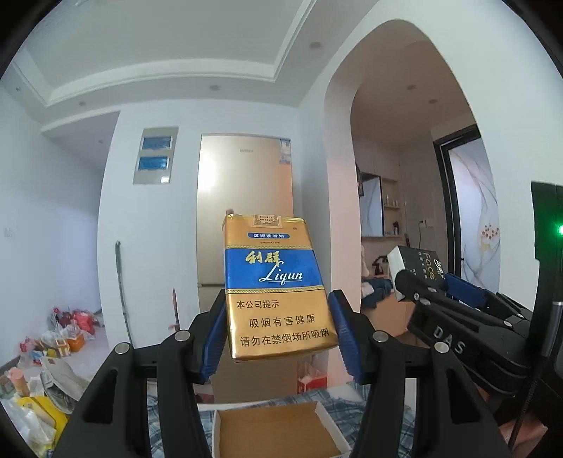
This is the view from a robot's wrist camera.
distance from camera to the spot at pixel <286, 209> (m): 1.17
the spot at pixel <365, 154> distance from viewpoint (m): 1.96
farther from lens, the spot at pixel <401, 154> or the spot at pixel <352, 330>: spot at pixel <401, 154>
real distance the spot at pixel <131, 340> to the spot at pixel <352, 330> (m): 1.90
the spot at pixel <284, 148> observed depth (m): 1.19
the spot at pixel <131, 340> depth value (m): 1.29
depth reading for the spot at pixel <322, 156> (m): 1.40
